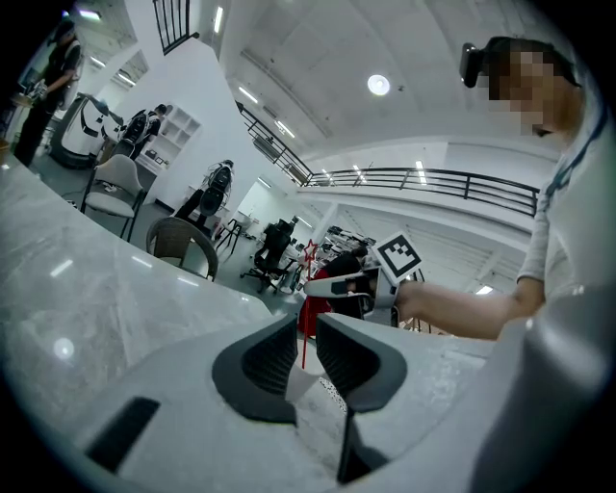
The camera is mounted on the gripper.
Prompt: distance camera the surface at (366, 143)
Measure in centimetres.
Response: 462.0 centimetres

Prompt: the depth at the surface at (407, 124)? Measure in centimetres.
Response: 308.1 centimetres

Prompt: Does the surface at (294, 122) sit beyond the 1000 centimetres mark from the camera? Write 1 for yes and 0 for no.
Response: 0

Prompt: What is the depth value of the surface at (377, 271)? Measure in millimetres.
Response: 197 millimetres

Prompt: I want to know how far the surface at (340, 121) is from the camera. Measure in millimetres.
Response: 4553 millimetres

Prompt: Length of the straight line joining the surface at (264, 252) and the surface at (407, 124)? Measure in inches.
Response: 205.3 inches

